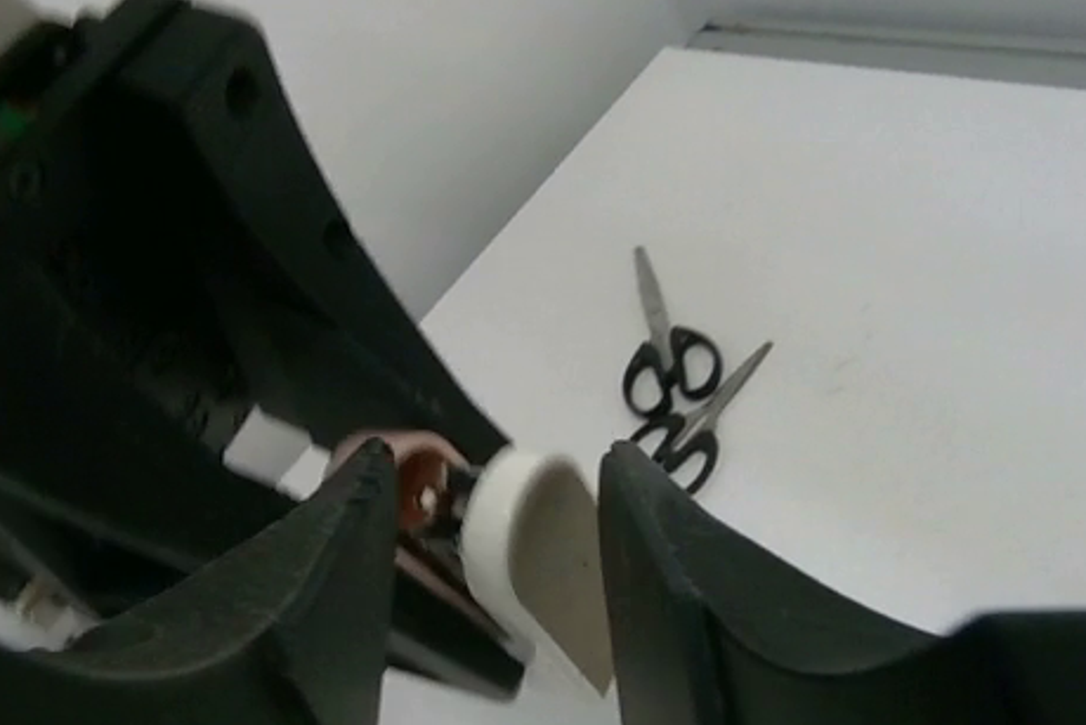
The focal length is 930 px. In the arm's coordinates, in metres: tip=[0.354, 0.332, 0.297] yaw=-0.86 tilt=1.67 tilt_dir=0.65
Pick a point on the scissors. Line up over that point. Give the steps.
Scissors: pixel (690, 435)
Going straight down, the gripper lands at: (497, 464)
Error right in the image ~ -0.064 m (measured parallel to the ground, though from here the point appears right of the landing spot)
Error up in the image ~ 0.255 m
Image right, in the arm's axes = (cos(yaw), sin(yaw)) = (cos(-0.86), sin(-0.86)) = (0.652, -0.758)
Image up, in the arm's axes = (-sin(yaw), cos(yaw)) = (0.758, 0.652)
Move = error right * image right + error up * image up = -0.064 * (0.652, -0.758) + 0.255 * (0.758, 0.652) = (0.152, 0.215) m
Target = tip + move = (0.354, 0.332) + (0.152, 0.215) = (0.506, 0.547) m
Length of the move = sqrt(0.152**2 + 0.215**2) = 0.263 m
Lined up to begin with (within 0.02 m)? 0.263 >= 0.02, so no
